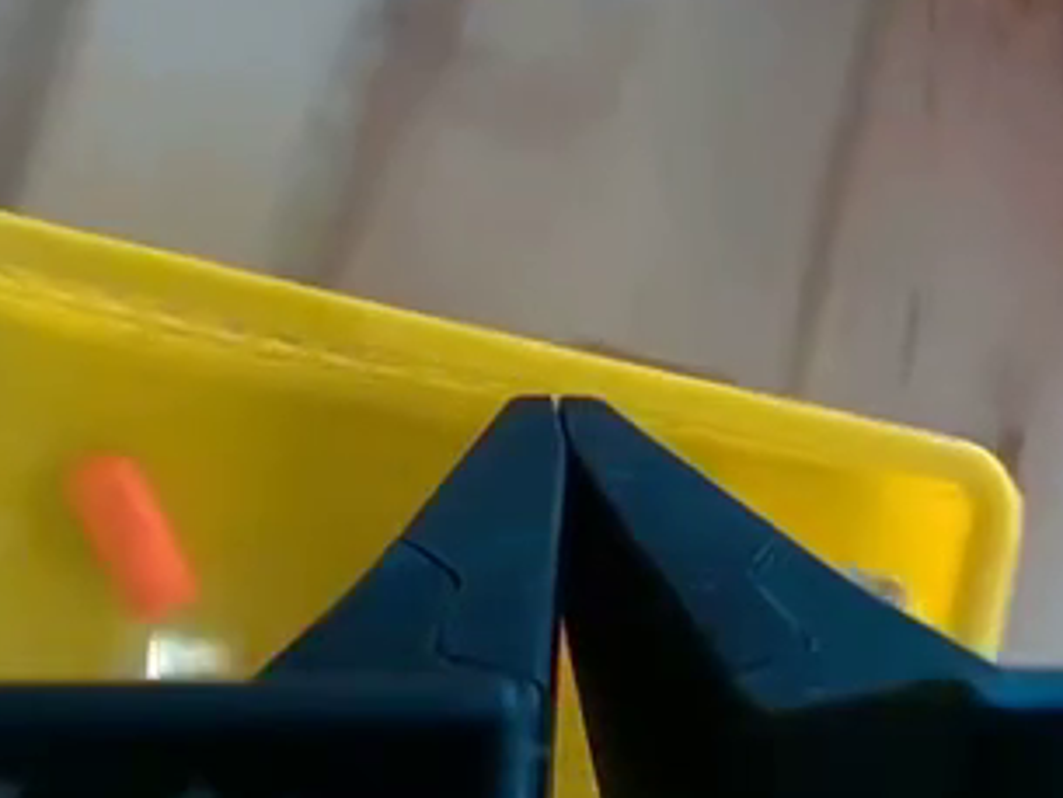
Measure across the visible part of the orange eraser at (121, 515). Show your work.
Actual span: about 2.5 cm
Endpoints: (93, 457), (169, 610)
Span in the image = sqrt((169 - 93)^2 + (610 - 457)^2) = 171 px
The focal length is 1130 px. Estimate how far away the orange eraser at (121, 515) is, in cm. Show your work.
Depth = focal length * actual span / span in the image = 1130 * 2.5 / 171 = 16.5 cm
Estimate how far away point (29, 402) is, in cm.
16.6
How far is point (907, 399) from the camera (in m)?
0.195
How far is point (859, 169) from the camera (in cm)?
19.4
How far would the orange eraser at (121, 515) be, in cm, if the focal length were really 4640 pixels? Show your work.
Depth = focal length * actual span / span in the image = 4640 * 2.5 / 171 = 67.8 cm
